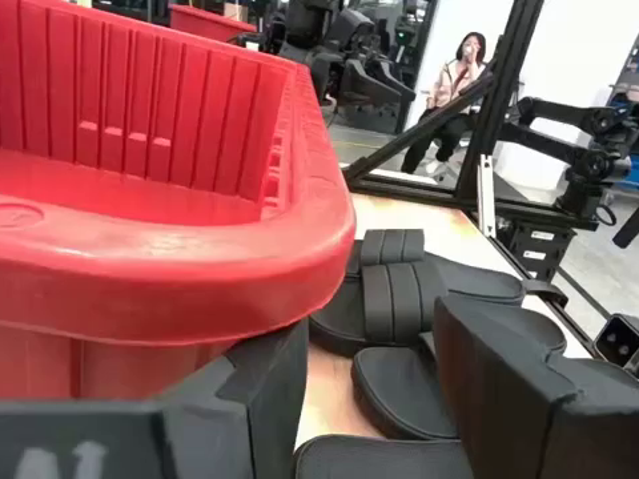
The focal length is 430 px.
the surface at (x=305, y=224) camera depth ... 99 millimeters
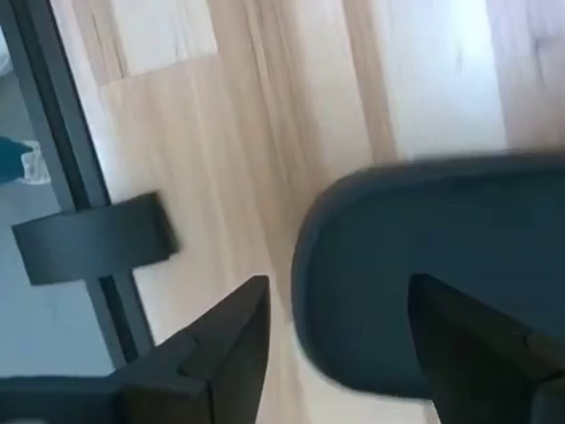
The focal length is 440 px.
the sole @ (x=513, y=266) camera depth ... 121 millimeters
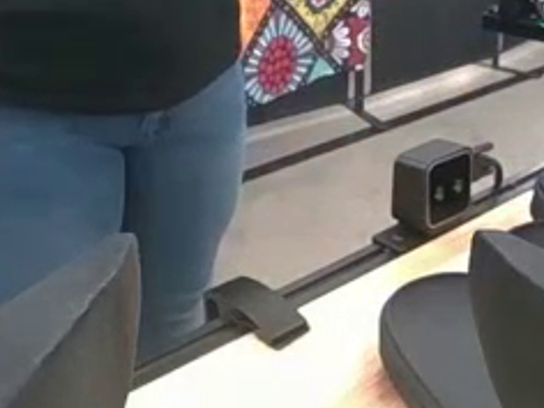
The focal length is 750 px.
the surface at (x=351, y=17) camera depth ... 2695 millimeters
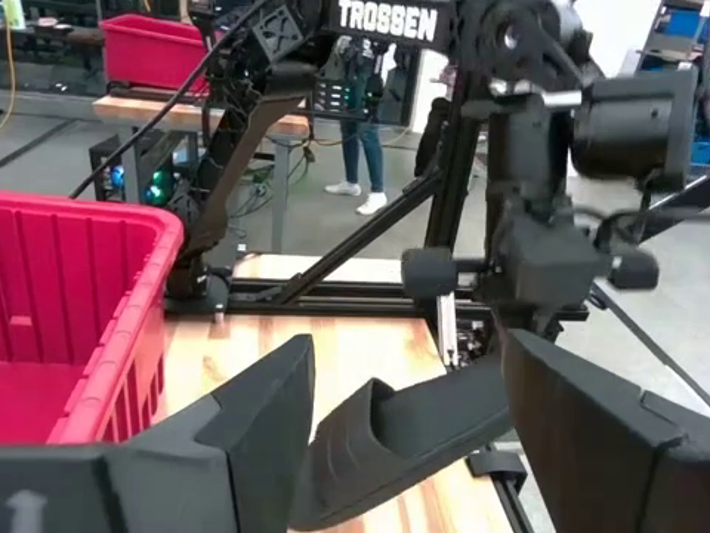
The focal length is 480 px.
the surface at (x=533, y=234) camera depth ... 328 millimeters
